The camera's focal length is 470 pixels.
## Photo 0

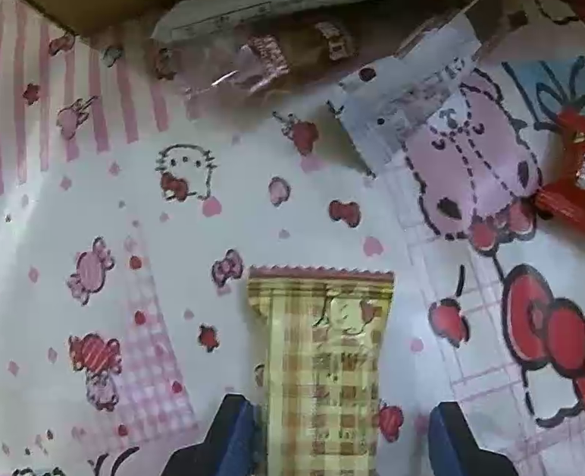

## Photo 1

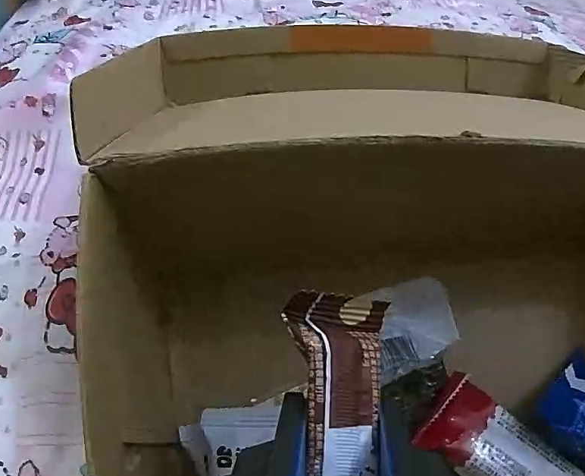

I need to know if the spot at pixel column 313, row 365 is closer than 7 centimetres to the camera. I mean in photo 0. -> nope
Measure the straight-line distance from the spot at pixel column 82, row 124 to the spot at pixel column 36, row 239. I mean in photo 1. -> roughly 19.3 centimetres
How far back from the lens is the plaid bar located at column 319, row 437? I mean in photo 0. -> roughly 10.8 centimetres
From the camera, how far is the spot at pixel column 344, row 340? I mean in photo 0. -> roughly 11.4 centimetres
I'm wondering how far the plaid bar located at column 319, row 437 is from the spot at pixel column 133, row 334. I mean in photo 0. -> roughly 6.0 centimetres
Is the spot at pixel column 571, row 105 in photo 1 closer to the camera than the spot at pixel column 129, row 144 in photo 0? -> nope
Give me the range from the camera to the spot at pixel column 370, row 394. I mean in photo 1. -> roughly 10.9 centimetres
